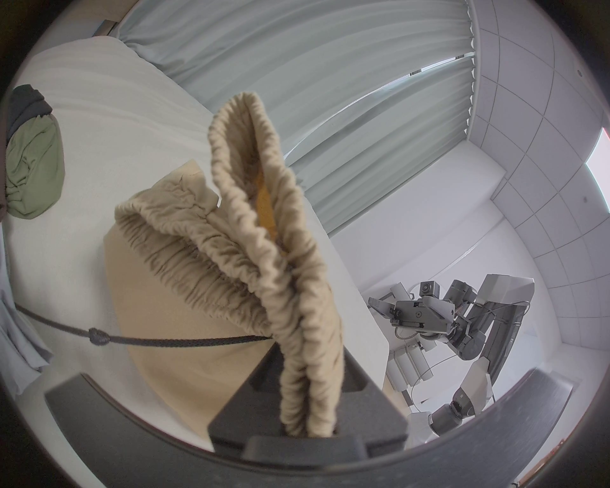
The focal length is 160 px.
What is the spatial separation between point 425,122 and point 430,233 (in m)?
1.451

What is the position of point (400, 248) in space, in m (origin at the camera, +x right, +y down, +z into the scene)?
(1.325, 0.057, 2.093)

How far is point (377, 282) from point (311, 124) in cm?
212.7

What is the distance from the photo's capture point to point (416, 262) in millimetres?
2115

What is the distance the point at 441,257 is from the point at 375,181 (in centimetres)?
156.3

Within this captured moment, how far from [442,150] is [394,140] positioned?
3.749ft

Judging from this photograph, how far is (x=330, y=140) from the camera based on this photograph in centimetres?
117.5

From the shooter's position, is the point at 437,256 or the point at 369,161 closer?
the point at 369,161

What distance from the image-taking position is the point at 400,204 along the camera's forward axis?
2045 millimetres

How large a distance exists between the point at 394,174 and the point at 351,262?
128.7 cm

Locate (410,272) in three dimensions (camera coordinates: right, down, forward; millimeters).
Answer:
(1542, 403, 2136)

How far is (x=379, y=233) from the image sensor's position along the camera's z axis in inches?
84.33

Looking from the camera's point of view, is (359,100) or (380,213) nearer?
(359,100)

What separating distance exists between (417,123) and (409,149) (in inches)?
12.68

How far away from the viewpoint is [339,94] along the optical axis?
2.849ft

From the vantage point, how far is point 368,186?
1.780 metres

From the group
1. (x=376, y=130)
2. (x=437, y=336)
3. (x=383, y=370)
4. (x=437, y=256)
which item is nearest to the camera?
(x=437, y=336)

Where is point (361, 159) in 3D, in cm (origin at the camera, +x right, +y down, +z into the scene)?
(54.4, -81.4, 142.7)

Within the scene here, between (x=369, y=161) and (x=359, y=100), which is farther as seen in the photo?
(x=369, y=161)

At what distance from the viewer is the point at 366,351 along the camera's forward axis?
544 millimetres

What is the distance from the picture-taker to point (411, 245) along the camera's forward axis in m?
2.053

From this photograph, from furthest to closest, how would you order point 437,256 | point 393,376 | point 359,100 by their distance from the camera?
point 437,256 > point 393,376 > point 359,100

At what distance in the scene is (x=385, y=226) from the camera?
2117 mm
